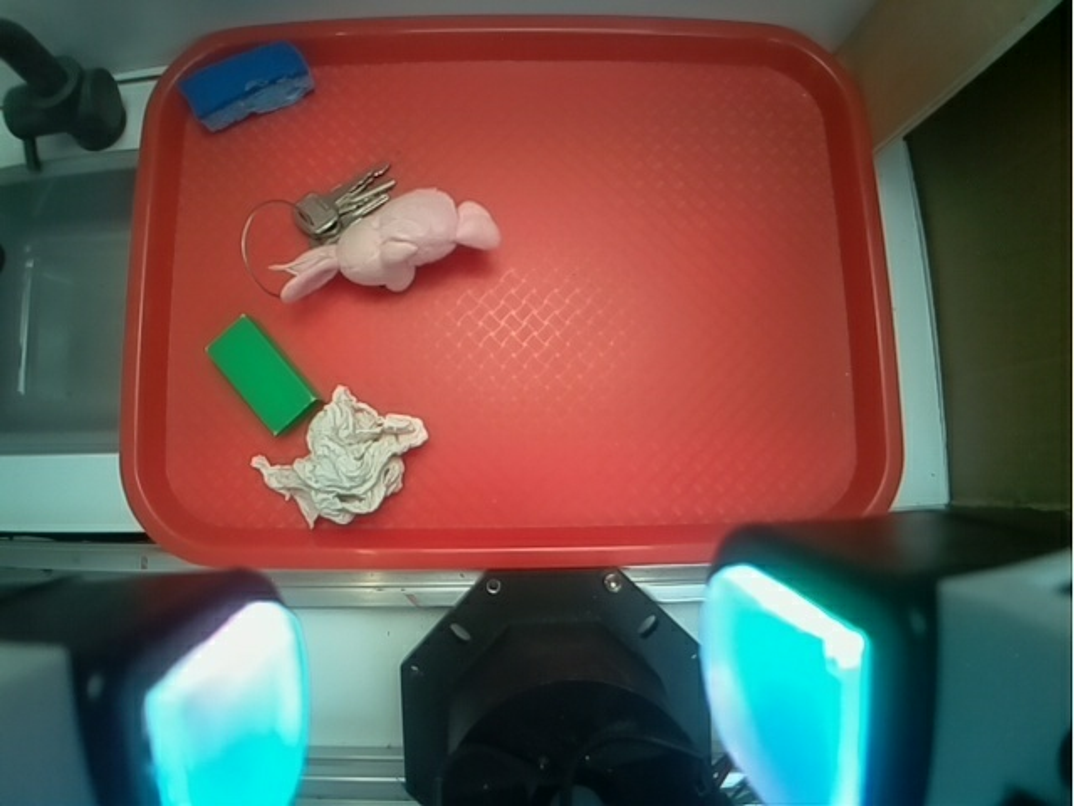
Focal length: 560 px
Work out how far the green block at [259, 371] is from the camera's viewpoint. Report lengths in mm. About 291 mm
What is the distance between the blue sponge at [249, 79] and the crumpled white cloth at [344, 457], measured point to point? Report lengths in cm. About 22.1 cm
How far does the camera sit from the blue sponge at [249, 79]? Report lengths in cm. About 29.9 cm
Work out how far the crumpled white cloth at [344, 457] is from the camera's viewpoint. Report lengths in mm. About 284 mm
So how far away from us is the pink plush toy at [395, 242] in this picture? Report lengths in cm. About 28.0 cm
